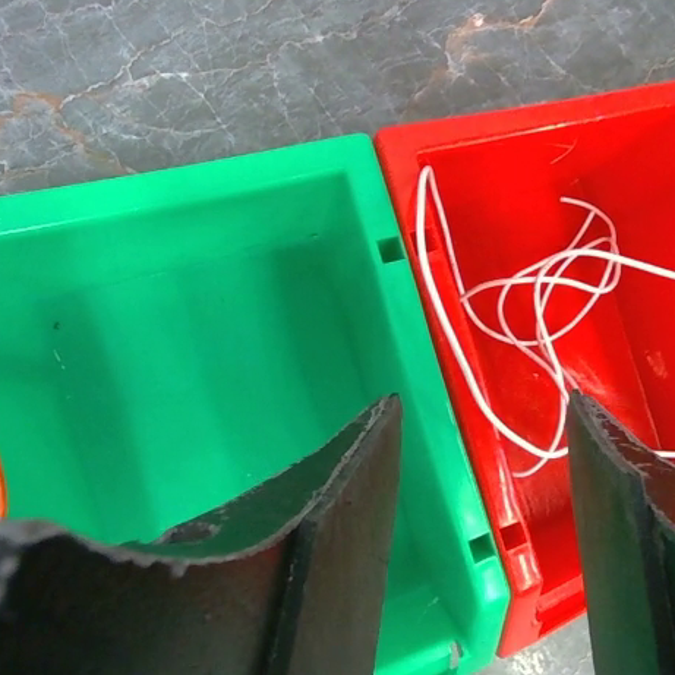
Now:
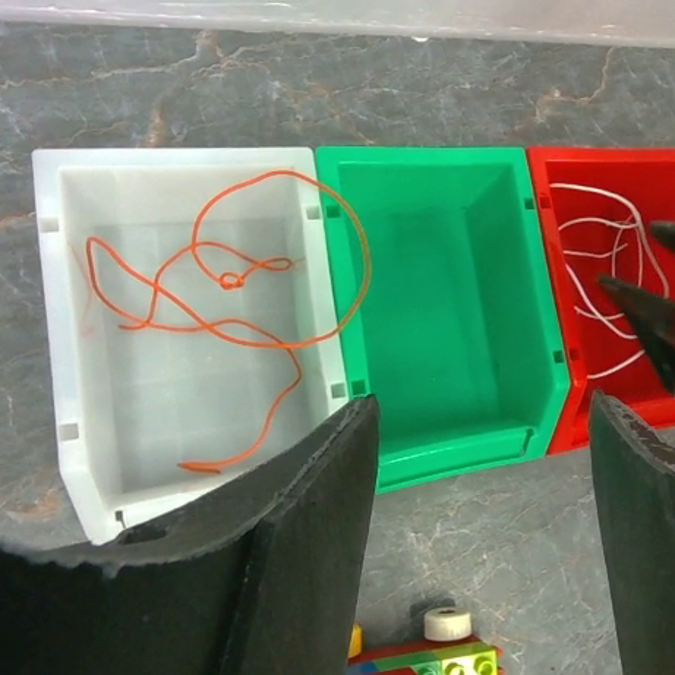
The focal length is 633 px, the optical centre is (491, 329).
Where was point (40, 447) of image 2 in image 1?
out of view
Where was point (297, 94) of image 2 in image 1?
out of view
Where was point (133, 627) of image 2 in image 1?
on the gripper
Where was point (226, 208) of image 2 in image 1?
out of view
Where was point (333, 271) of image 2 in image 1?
hidden
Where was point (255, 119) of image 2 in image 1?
out of view
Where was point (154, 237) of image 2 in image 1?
out of view
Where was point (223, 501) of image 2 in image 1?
on the gripper
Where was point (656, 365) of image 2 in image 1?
out of view
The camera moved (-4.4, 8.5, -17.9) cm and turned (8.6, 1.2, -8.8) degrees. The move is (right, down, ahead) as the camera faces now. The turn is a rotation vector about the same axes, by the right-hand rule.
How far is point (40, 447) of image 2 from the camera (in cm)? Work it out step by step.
Same point in image 1: out of view, so can't triangulate
Depth ≈ 31.7 cm
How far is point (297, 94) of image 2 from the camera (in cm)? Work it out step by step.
Same point in image 1: out of view, so can't triangulate
Depth ≈ 40.4 cm
